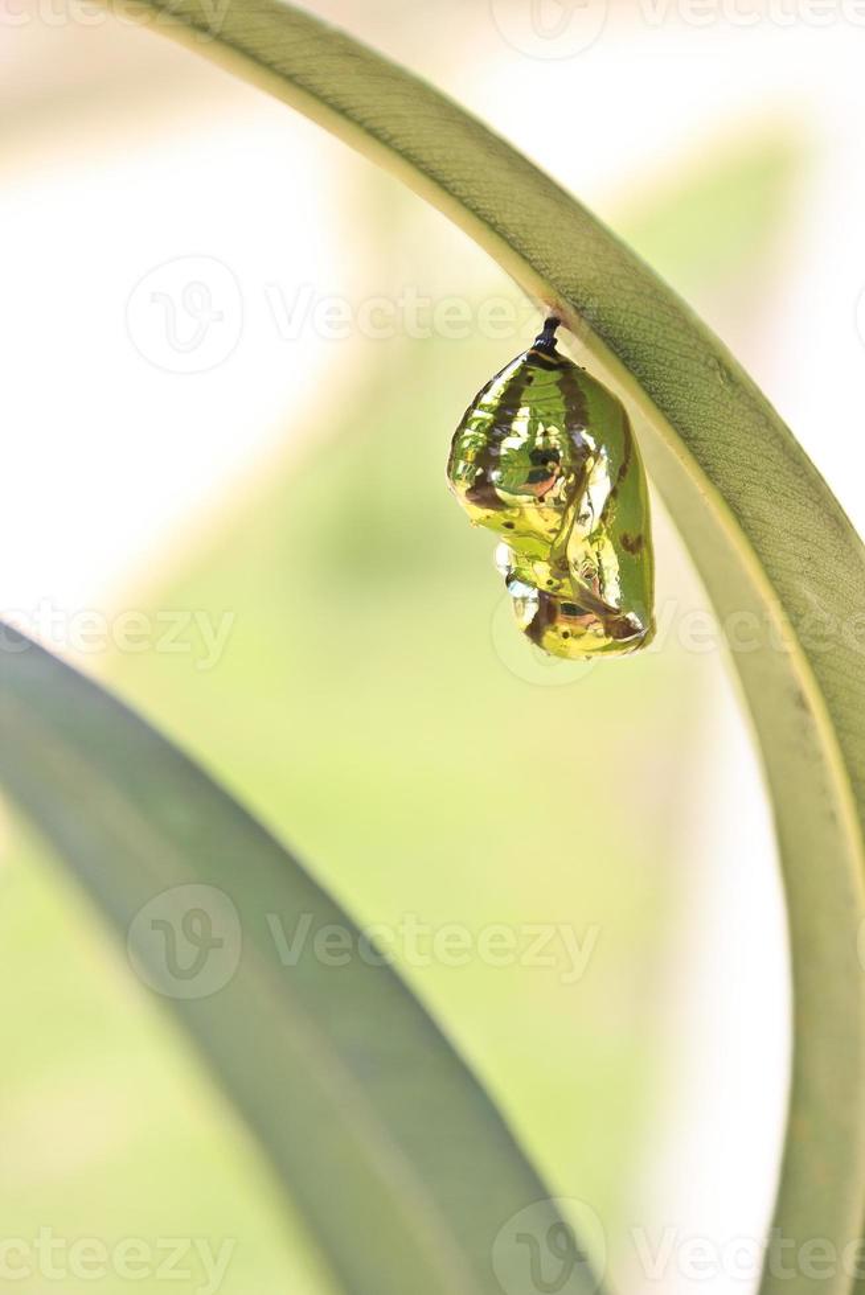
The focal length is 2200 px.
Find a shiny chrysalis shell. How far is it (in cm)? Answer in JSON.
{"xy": [561, 502], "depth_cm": 12.9}
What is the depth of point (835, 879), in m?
0.138
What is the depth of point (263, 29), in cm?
11.8
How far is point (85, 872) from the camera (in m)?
0.147
